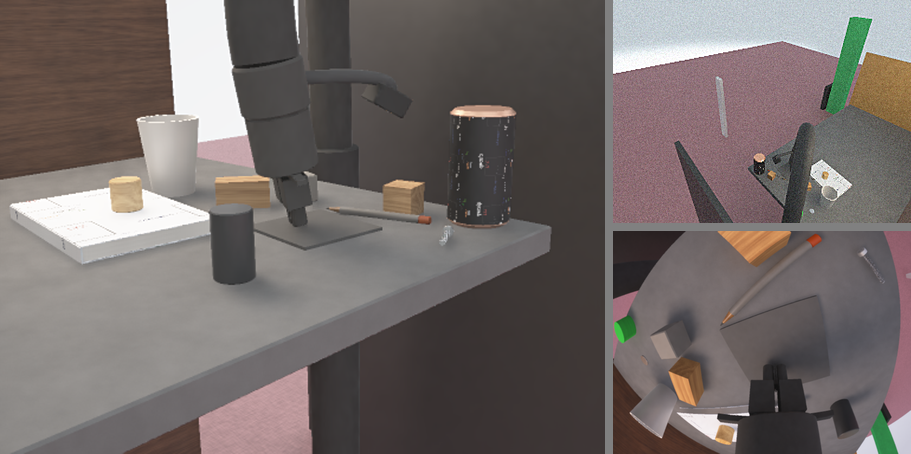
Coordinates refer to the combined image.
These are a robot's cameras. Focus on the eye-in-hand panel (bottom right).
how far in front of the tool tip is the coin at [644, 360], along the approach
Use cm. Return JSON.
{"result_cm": 2.1}
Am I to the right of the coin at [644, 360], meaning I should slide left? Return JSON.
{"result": true}
